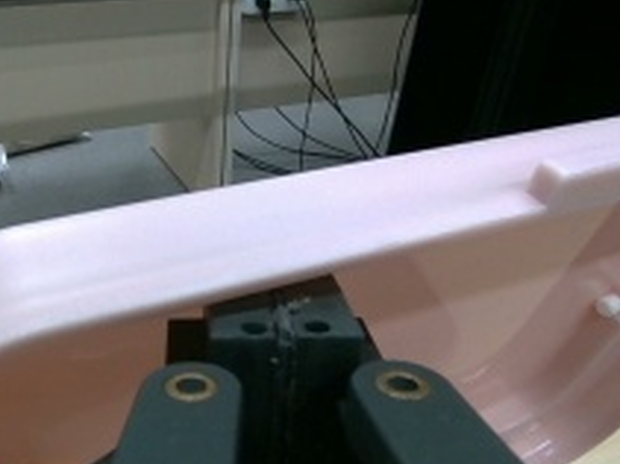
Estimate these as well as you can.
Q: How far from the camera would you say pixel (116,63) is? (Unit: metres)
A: ~1.37 m
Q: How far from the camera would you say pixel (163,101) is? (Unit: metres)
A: ~1.48 m
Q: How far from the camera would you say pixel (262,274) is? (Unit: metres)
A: ~0.09 m
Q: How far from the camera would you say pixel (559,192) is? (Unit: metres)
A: ~0.11 m
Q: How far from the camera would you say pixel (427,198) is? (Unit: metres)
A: ~0.11 m
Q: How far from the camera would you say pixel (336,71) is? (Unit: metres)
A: ~1.66 m
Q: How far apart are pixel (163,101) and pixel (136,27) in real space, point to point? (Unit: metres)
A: ~0.19 m
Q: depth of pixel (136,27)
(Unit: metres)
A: ~1.35 m
